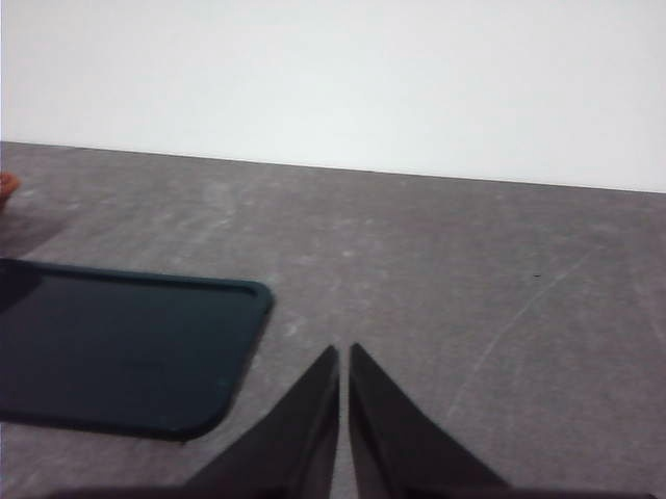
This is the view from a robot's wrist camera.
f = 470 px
the spot at (103, 231) z distance from camera = 50cm.
the spot at (247, 148) range from camera = 73cm.
depth reading for the spot at (566, 205) = 63cm.
estimated depth of the spot at (9, 35) = 69cm.
lens-to-spot at (36, 71) distance = 71cm.
the spot at (477, 152) observed depth = 69cm.
the spot at (148, 360) distance from viewpoint = 32cm.
